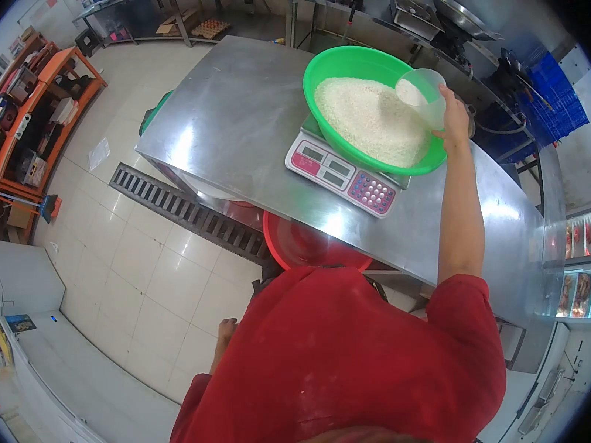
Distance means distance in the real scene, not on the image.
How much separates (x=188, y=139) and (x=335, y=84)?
1.569 ft

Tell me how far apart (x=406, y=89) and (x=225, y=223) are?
129.8 cm

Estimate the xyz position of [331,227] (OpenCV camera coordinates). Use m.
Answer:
(0.101, 0.018, 0.632)

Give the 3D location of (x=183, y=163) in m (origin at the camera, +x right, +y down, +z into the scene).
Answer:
(-0.340, -0.180, 0.621)

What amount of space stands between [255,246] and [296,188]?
882 millimetres

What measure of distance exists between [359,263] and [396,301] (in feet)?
2.17

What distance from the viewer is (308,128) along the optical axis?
0.56 m

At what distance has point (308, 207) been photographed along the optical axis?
63.8 centimetres

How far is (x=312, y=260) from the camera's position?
3.724ft

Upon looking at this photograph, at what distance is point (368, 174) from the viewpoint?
57.5 centimetres

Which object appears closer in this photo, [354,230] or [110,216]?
[354,230]

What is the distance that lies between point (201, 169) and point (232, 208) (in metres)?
0.73

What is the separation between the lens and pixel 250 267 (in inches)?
54.23

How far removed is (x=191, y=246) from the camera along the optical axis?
138.9 centimetres

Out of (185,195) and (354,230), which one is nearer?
(354,230)

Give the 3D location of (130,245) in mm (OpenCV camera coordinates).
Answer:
(-1223, 175, 1356)

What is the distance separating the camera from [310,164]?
59.2 cm

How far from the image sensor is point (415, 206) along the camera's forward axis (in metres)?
0.67

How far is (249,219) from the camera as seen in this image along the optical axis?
4.498 feet

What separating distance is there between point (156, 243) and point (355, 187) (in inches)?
54.40
